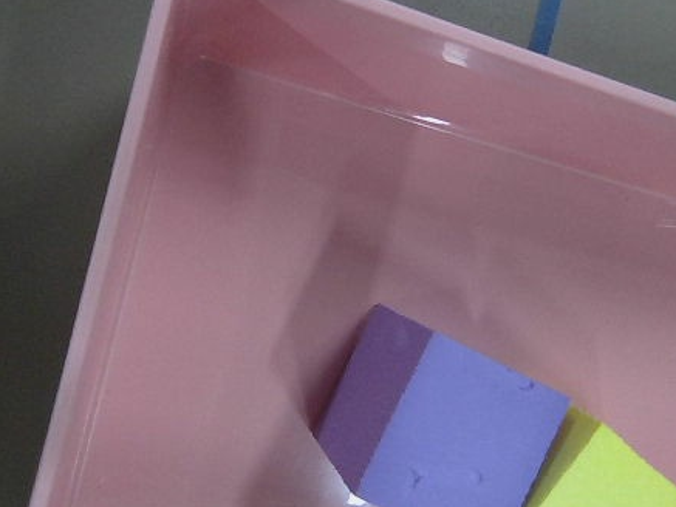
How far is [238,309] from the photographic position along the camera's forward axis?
28.6cm

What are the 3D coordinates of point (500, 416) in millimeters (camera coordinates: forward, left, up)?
(256, -57, -58)

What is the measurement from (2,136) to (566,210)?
233 mm

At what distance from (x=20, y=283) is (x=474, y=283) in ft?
0.596

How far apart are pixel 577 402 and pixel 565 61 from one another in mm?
155

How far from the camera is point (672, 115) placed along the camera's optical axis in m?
0.213

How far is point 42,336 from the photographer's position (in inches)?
10.75

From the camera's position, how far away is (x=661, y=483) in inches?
10.71

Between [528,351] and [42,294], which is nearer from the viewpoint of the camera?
[42,294]

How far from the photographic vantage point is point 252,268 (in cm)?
28.5

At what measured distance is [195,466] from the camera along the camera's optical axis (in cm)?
28.8

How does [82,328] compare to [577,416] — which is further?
[577,416]

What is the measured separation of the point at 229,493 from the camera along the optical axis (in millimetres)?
293

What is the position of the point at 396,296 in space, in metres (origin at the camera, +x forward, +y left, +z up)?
(0.302, -0.025, -0.018)

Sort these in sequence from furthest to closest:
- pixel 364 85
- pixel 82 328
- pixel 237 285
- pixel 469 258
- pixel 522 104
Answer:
1. pixel 469 258
2. pixel 237 285
3. pixel 364 85
4. pixel 522 104
5. pixel 82 328

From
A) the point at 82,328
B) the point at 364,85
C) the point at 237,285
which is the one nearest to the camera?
the point at 82,328

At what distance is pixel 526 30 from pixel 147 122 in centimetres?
18.8

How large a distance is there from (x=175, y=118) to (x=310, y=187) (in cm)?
5.9

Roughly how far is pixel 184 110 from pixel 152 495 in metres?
0.150

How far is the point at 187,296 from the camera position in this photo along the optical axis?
0.280 m

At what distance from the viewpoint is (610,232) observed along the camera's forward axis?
1.065ft

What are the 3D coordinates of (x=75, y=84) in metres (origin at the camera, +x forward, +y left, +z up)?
(0.267, 0.098, 0.063)

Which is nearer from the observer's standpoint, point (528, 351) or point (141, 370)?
point (141, 370)
